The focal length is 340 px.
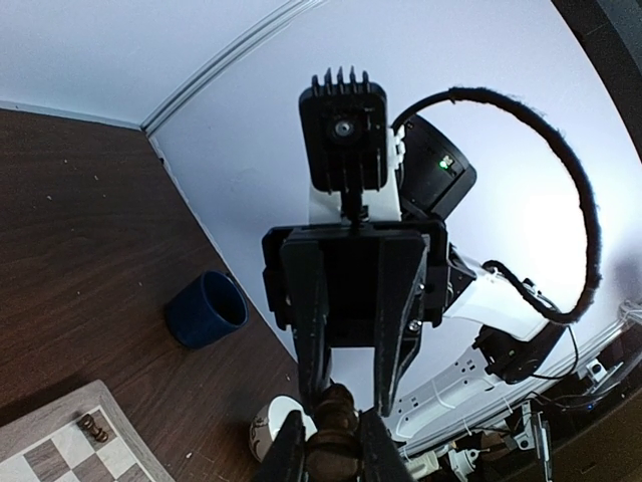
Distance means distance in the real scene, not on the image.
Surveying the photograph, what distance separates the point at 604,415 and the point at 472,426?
2.701 metres

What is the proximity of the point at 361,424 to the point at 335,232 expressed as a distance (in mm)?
106

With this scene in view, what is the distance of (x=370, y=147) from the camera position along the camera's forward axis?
0.447 ft

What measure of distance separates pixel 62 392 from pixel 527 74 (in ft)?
2.997

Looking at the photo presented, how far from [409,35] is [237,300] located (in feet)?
2.013

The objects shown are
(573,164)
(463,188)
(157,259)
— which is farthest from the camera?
(157,259)

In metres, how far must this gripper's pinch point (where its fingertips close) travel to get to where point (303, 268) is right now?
0.073

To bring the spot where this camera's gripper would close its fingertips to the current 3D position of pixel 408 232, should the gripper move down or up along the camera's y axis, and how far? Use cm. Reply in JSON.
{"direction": "up", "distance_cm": 6.2}

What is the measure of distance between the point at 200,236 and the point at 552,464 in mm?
923

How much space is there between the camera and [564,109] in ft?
1.884

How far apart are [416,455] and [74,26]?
1.104 metres

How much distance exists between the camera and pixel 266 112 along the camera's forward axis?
0.659 m

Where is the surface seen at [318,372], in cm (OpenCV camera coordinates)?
(-0.4, 4.5, 12.0)

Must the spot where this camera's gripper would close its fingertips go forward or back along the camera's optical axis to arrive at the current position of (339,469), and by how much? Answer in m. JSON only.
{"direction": "back", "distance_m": 0.017}

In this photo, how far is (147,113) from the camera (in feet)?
2.090

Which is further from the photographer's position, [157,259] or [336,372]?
[336,372]

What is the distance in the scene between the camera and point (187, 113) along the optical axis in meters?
0.678

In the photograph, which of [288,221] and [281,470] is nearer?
[281,470]

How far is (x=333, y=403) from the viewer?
4.04 inches

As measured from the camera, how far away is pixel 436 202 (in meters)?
0.239

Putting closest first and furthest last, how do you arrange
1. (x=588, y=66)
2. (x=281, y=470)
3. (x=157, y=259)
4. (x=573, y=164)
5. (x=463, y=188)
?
(x=281, y=470) < (x=573, y=164) < (x=463, y=188) < (x=157, y=259) < (x=588, y=66)

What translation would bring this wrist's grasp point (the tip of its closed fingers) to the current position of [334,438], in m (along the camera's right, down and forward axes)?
(0.000, -0.002, -0.010)

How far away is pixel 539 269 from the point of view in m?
0.637

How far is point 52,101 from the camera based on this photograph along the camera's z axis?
383 mm

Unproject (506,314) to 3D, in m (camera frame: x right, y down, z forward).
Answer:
(0.196, 0.070, 0.336)

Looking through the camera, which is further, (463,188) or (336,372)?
(336,372)

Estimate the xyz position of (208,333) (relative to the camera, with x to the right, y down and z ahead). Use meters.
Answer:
(-0.158, 0.108, 0.413)
